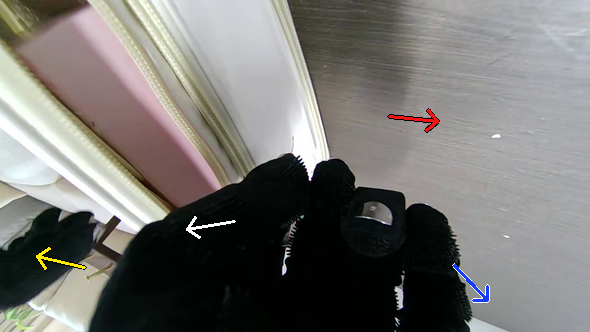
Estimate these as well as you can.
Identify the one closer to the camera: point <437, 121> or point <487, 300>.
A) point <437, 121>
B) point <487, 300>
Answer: A
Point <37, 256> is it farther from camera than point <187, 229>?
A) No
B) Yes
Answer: B
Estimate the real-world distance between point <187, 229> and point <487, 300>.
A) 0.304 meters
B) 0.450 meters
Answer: B
